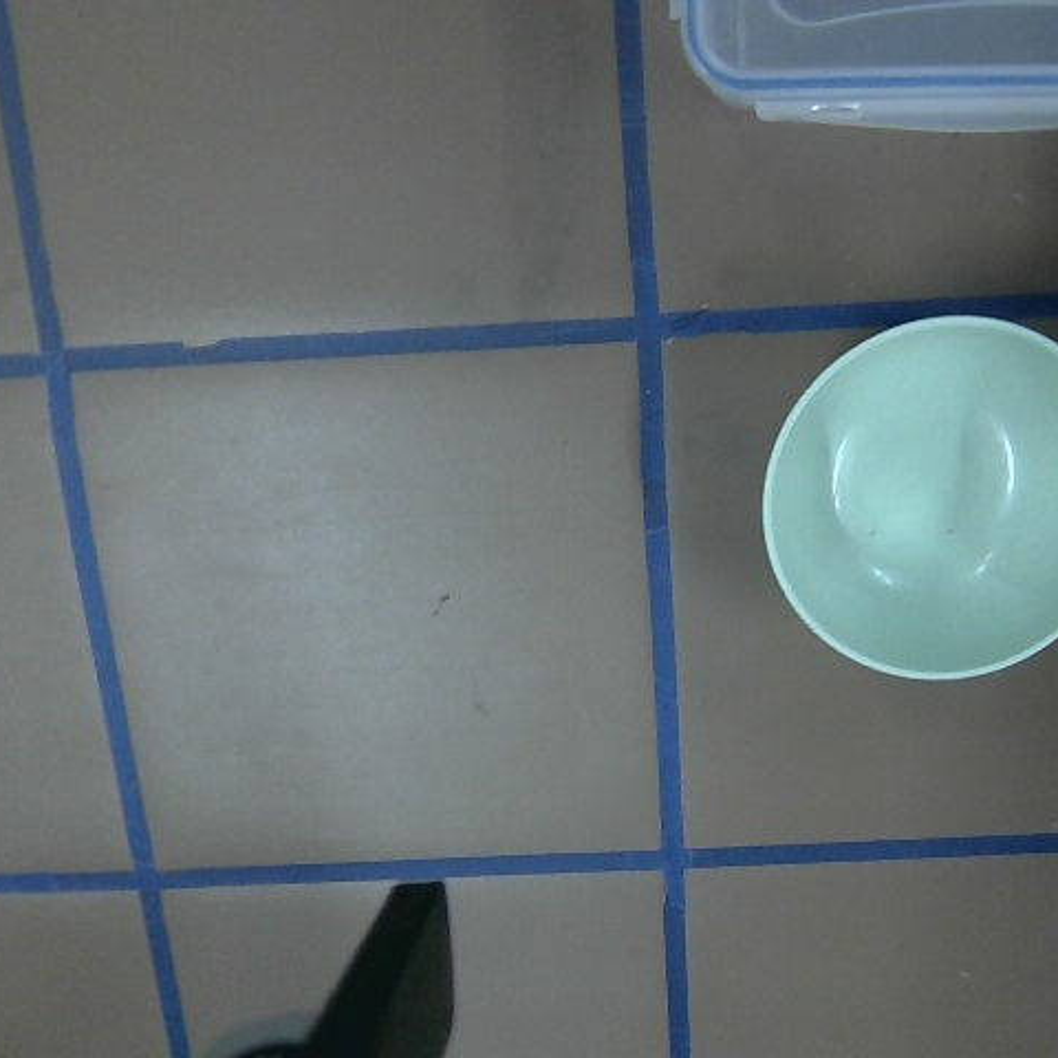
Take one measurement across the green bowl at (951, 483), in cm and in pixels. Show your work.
Actual size ≈ 13.5 cm
Edge pixels: (947, 318), (947, 677)
Size in pixels = 677 - 318 = 359 px
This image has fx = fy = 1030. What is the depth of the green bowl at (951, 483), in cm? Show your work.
Distance = focal length × actual size / size in pixels = 1030 × 13.5 / 359 = 38.7 cm
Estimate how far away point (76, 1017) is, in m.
0.495
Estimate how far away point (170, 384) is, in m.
0.421
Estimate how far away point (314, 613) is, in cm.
44.4
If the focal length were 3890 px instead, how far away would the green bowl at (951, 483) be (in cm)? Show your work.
Distance = focal length × actual size / size in pixels = 3890 × 13.5 / 359 = 146.3 cm
